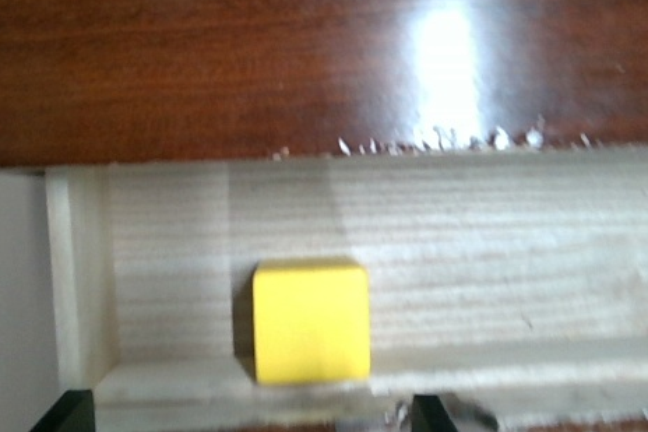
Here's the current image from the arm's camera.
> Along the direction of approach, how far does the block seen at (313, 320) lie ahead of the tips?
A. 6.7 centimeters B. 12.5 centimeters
A
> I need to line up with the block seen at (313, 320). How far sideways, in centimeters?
2.0 centimeters to the right
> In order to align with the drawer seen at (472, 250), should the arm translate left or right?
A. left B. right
B
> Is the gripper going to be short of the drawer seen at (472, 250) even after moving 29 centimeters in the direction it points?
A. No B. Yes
A
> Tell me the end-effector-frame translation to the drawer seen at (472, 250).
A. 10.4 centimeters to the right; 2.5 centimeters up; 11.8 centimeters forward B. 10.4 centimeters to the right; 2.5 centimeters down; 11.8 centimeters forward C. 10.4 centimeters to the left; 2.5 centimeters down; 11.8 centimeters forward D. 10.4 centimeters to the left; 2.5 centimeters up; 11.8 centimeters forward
A
